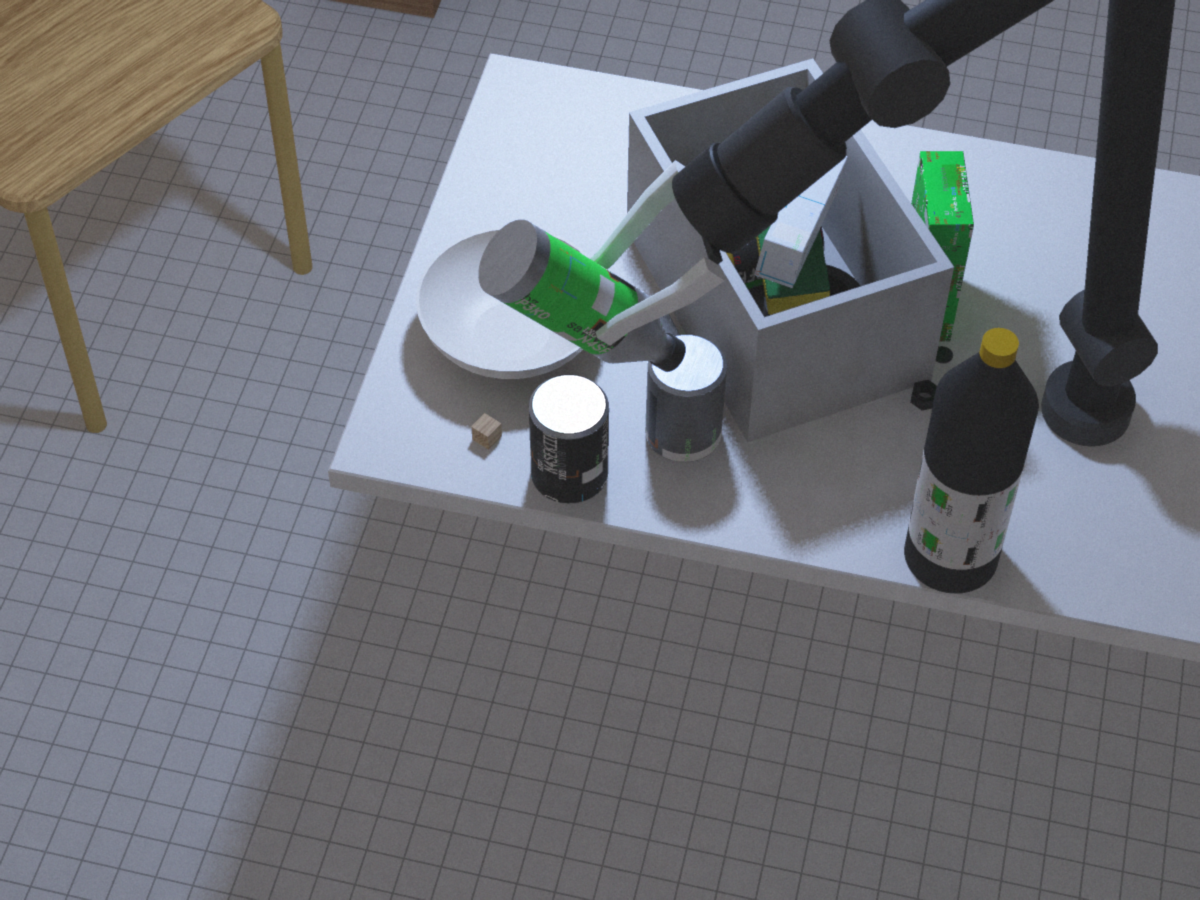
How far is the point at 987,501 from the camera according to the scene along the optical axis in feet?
6.427

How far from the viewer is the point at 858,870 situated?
2.636 m

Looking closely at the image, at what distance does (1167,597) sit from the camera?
2074mm

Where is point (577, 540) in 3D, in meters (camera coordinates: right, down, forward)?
(-0.029, 0.117, 2.914)

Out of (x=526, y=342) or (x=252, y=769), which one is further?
(x=252, y=769)

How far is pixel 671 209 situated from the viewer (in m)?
2.175

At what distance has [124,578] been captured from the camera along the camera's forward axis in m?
2.874

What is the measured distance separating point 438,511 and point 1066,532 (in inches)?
41.29

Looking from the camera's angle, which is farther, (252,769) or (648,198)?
(252,769)

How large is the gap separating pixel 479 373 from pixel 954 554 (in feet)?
1.611

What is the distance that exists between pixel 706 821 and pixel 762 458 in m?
0.667

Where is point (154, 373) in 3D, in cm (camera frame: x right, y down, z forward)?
(-60.8, -10.4, 307.5)

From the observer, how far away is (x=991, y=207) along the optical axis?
7.759 ft

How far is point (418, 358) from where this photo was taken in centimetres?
223.8

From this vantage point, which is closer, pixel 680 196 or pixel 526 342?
pixel 680 196

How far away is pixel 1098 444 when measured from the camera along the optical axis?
85.46 inches

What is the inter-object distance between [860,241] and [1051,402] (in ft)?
0.833
